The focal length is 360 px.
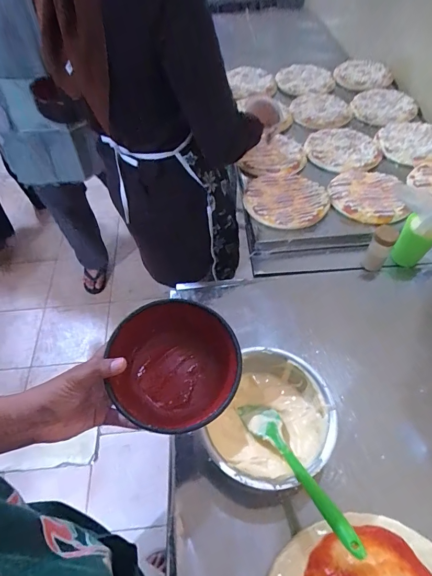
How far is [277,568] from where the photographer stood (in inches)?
18.18

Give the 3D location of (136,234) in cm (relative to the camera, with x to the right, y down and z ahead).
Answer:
(-19.1, -12.9, 87.8)

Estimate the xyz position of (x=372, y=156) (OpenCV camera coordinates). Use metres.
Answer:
(0.439, -0.370, 1.022)

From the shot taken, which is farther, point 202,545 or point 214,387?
point 202,545

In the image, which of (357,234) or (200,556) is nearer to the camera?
(200,556)

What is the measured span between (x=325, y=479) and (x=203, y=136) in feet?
2.47

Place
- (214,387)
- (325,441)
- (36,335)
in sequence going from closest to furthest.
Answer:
(214,387)
(325,441)
(36,335)

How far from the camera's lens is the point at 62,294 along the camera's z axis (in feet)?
5.85

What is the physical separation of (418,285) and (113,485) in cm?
115.5

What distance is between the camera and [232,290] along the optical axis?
29.48 inches

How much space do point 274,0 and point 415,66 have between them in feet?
3.95

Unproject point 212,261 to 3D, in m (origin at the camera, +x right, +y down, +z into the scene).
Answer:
(-0.010, -0.071, 0.959)

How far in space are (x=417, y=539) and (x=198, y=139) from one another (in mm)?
745

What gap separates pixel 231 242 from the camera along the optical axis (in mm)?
1012

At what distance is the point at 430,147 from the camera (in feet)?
3.37

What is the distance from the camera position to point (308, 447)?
50.9cm

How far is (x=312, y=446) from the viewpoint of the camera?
50.5cm

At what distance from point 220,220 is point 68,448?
3.288 feet

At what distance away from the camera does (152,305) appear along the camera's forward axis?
41.1cm

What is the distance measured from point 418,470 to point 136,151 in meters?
0.84

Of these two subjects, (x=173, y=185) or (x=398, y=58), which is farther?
(x=398, y=58)

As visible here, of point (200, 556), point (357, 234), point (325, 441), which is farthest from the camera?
point (357, 234)

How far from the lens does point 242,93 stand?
1222 mm
